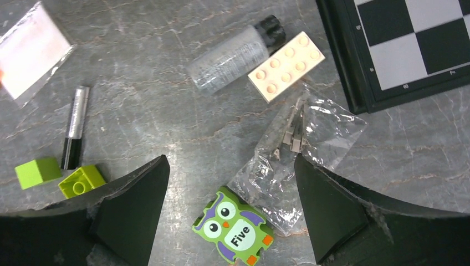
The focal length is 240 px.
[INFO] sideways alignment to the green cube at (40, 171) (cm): 19.5 left
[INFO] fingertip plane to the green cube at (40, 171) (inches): 1.6
